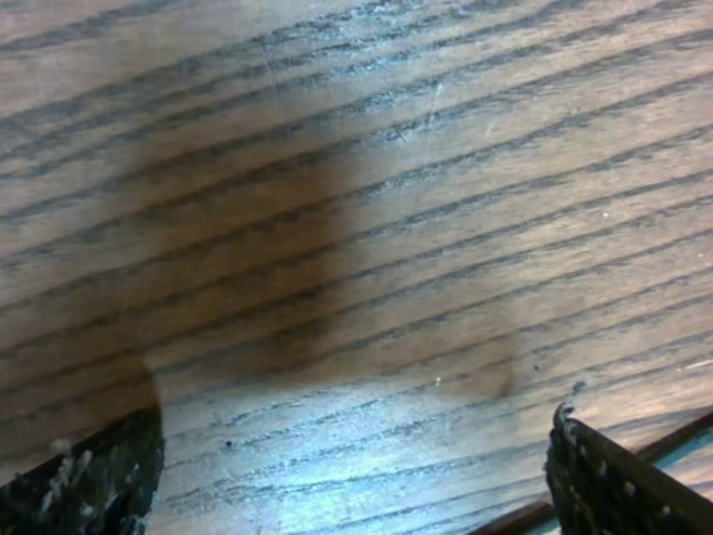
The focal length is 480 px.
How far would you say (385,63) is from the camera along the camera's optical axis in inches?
3.49

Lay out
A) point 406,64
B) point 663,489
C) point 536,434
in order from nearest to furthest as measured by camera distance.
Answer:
point 663,489 → point 406,64 → point 536,434

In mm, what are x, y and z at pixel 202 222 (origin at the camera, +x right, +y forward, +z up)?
(-29, 90, 8)

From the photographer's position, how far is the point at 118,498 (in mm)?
81

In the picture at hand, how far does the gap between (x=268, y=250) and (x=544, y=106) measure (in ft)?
0.20

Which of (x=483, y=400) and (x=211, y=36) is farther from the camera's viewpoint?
(x=483, y=400)

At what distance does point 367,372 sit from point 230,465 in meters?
0.04

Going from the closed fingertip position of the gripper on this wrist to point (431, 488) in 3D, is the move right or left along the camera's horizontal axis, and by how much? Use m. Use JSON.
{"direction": "right", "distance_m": 0.018}

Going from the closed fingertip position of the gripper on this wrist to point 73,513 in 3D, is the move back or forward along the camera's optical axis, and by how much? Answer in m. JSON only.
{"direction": "back", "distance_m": 0.027}

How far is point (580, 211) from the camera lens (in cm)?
10.1

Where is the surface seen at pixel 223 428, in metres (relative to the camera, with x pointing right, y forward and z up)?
(-0.027, 0.099, -0.033)

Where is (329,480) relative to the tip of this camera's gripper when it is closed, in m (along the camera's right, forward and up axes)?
(-0.006, 0.011, -0.013)

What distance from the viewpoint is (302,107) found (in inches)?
3.47

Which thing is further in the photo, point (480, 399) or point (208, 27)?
point (480, 399)

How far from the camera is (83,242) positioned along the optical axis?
87 mm

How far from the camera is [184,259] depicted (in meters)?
0.09

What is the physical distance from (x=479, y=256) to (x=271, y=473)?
0.06 meters

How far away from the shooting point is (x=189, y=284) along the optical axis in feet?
0.30

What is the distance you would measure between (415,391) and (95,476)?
6.1cm

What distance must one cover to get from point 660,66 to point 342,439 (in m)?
0.10

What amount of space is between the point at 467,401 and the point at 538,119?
0.06 m

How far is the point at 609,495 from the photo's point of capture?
7.3 centimetres

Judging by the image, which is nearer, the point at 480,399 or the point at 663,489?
the point at 663,489

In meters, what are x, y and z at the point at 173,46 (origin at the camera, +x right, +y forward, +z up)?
(-0.032, 0.083, 0.038)

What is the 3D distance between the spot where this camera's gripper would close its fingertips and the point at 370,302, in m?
0.03

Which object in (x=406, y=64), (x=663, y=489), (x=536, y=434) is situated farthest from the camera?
(x=536, y=434)

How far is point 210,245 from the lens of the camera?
3.58 inches
